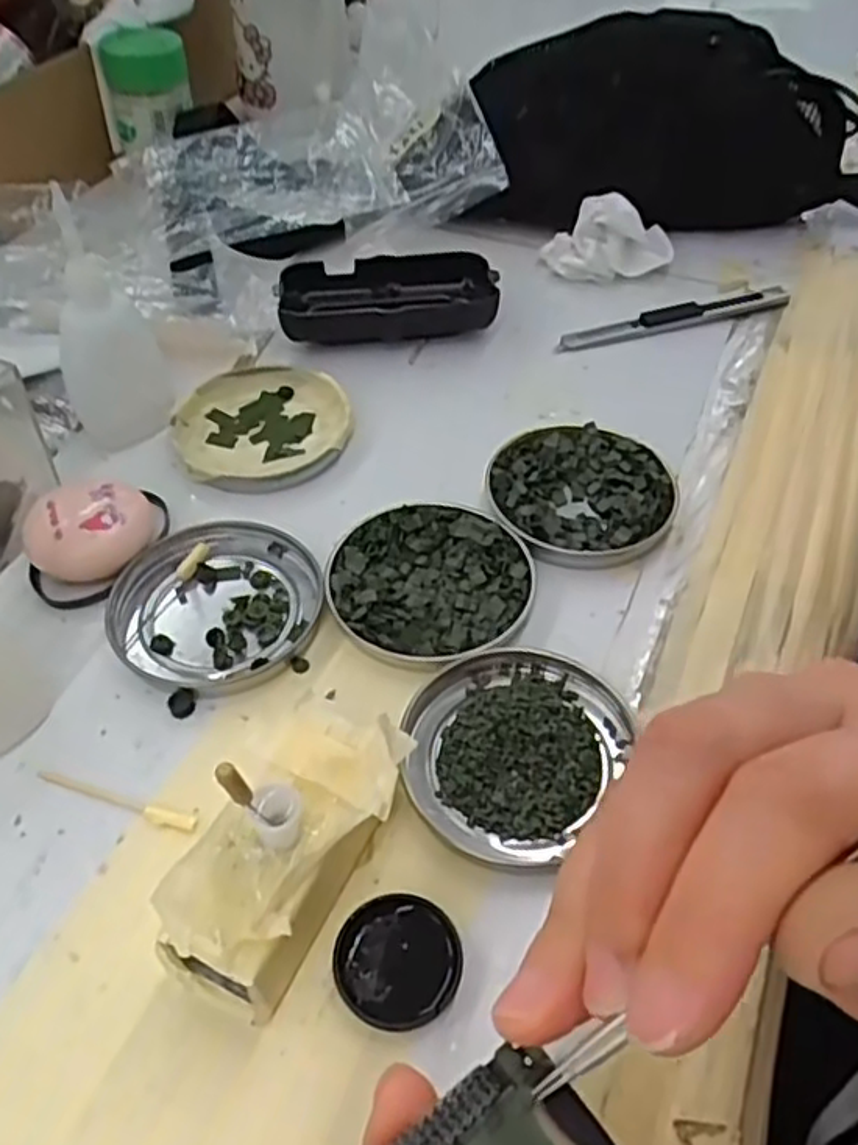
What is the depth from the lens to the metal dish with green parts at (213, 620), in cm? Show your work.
Edge pixels: (104, 609), (322, 609)
Physical size across the line of sight ≈ 8.4 cm
Apparent size = 322 − 104 = 218 px
Focal length ≈ 880 px
Depth = focal length × physical size ÷ apparent size = 880 × 8.4 ÷ 218 = 33.9 cm
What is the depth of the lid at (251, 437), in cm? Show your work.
Edge pixels: (171, 426), (353, 426)
Physical size across the line of sight ≈ 8.4 cm
Apparent size = 353 − 171 = 182 px
Depth = focal length × physical size ÷ apparent size = 880 × 8.4 ÷ 182 = 40.6 cm
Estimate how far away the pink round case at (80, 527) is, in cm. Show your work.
Edge pixels: (21, 538), (155, 538)
Physical size across the line of sight ≈ 5.3 cm
Apparent size = 155 − 21 = 134 px
Depth = focal length × physical size ÷ apparent size = 880 × 5.3 ÷ 134 = 34.8 cm
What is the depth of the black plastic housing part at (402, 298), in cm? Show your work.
Edge pixels: (278, 306), (500, 293)
Physical size across the line of sight ≈ 11.6 cm
Apparent size = √((500 − 278)² + (306 − 293)²) = 222 px
Depth = focal length × physical size ÷ apparent size = 880 × 11.6 ÷ 222 = 46.0 cm
